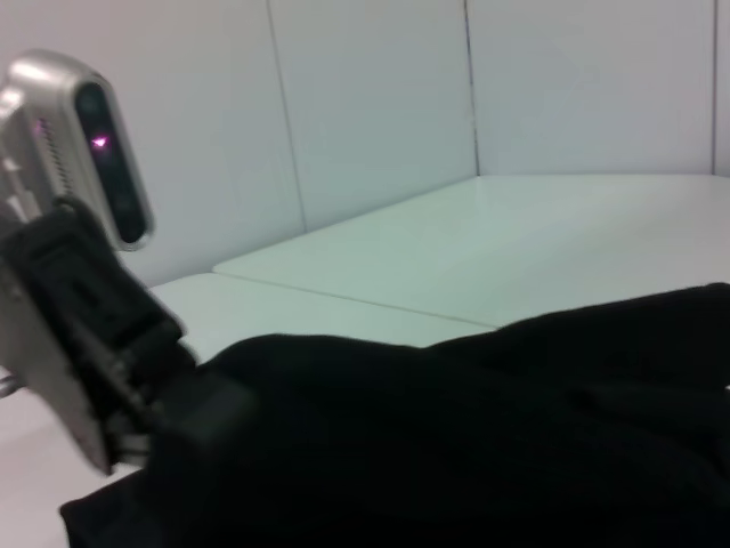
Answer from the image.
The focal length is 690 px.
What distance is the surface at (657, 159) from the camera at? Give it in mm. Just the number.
1034

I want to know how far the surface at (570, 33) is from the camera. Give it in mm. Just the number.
1061

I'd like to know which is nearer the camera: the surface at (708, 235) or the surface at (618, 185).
surface at (708, 235)

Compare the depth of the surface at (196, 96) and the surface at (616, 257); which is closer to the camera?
surface at (616, 257)

